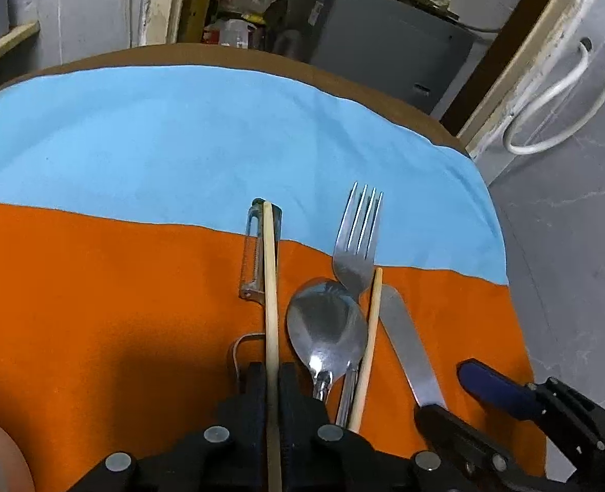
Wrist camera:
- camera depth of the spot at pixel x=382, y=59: 84 cm
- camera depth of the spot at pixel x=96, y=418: 9 cm
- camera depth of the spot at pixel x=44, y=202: 12 cm
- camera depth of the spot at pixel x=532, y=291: 59 cm
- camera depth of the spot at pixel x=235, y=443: 7 cm
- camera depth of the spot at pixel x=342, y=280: 17 cm
